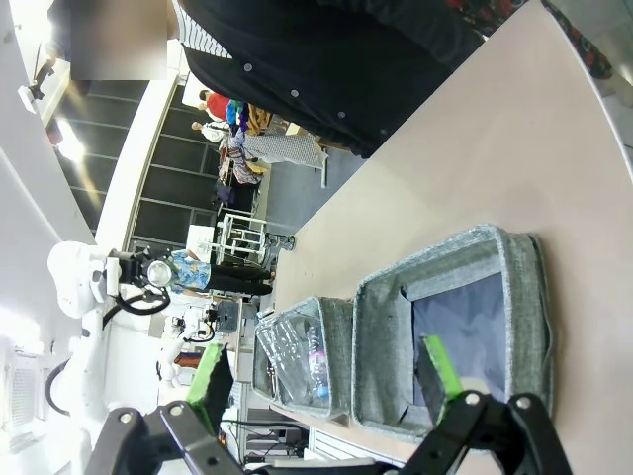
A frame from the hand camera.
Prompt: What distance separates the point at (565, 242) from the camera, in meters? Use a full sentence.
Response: From where the picture was taken, the point at (565, 242) is about 0.30 m away.

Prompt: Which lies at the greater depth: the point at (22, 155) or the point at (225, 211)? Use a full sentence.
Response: As for the point at (22, 155) and the point at (225, 211), the farther away is the point at (225, 211).

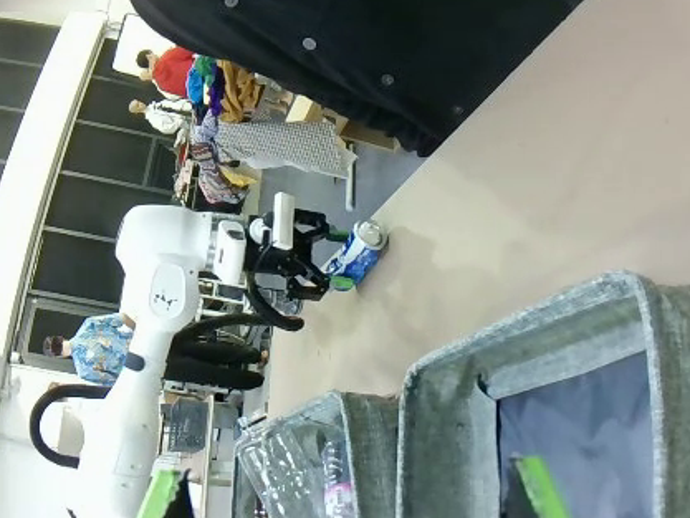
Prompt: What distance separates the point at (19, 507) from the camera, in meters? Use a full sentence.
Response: From where the picture was taken, the point at (19, 507) is about 4.75 m away.

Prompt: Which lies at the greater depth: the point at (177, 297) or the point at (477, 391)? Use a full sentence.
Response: As for the point at (177, 297) and the point at (477, 391), the farther away is the point at (177, 297).

